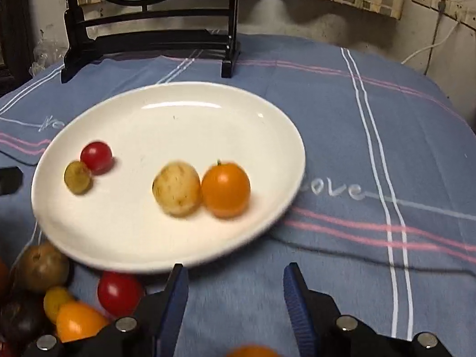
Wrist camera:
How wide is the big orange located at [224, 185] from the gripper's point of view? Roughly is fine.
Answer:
Close to 4 centimetres.
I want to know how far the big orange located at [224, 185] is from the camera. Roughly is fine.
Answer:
20 centimetres from the camera.
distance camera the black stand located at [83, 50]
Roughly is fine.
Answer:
Close to 47 centimetres.
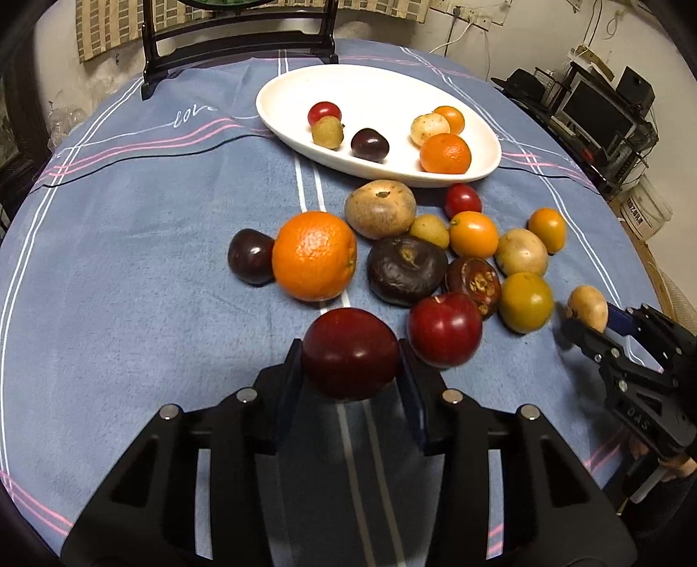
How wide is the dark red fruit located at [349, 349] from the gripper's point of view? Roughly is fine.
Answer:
Close to 4 centimetres.
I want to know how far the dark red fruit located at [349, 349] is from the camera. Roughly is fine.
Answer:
9 centimetres from the camera.
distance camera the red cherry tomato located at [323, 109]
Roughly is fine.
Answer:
Close to 20 centimetres.
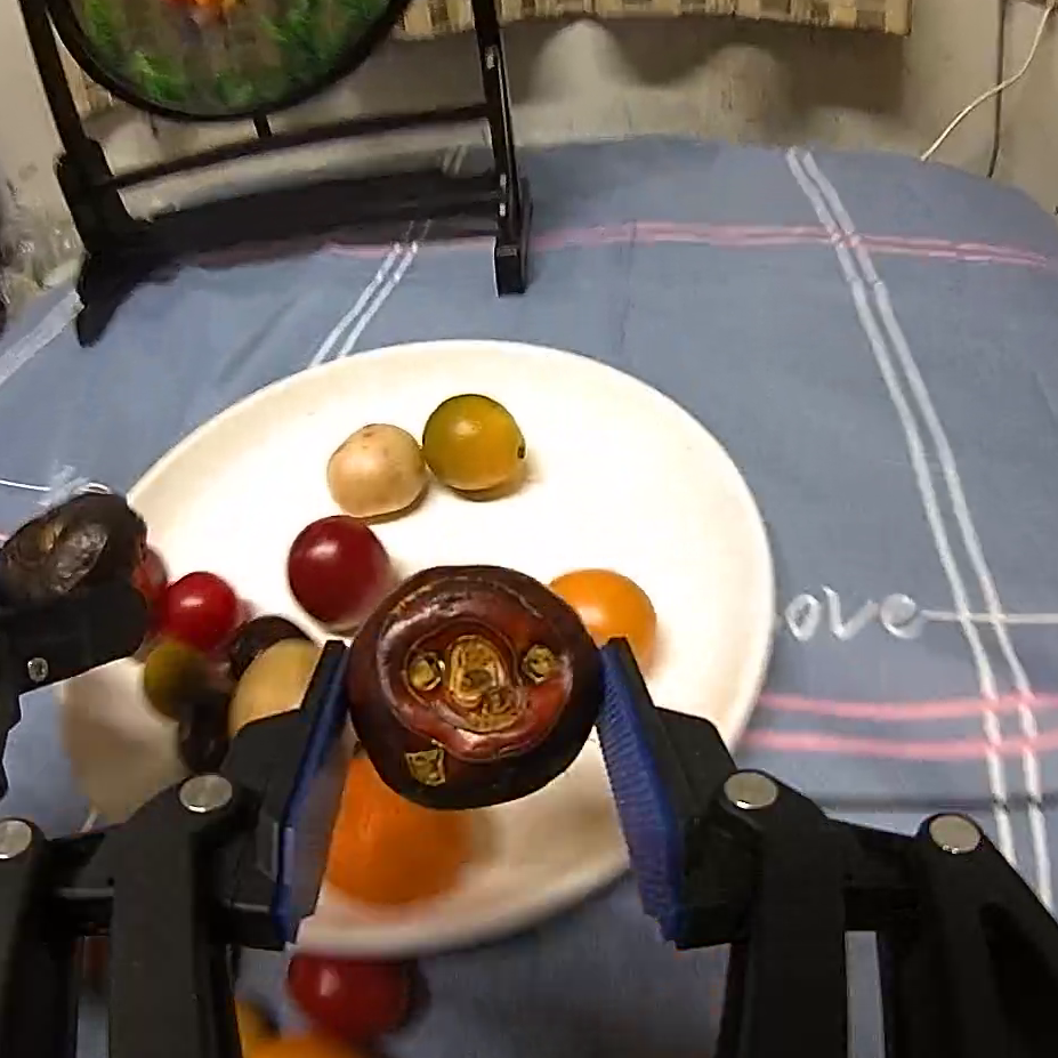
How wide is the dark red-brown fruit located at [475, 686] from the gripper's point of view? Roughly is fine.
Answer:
Close to 4 centimetres.
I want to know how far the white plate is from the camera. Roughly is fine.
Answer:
27 centimetres from the camera.
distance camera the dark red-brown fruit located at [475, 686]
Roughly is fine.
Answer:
Close to 10 centimetres.
